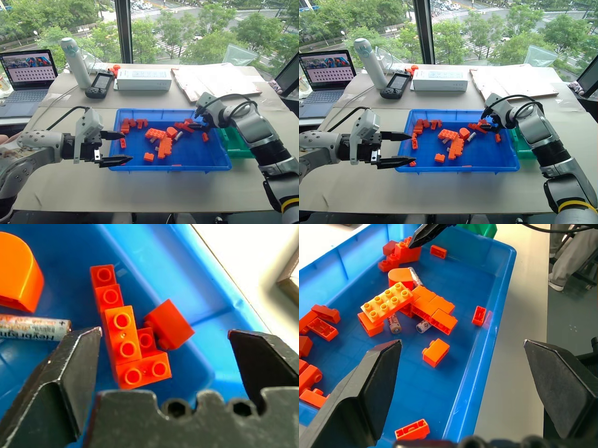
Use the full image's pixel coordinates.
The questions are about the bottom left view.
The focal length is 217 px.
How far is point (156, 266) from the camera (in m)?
0.15
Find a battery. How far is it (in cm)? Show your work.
Location: (24, 327)
Opposite edges: (24, 339), (25, 316)
Size in the image = √((25 − 24)² + (339 − 316)²) = 23 px
Physical size ≈ 1.5 cm
Distance = focal length × physical size / size in the image = 217 × 1.5 / 23 = 14.2 cm
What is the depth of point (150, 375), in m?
0.12
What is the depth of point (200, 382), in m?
0.15
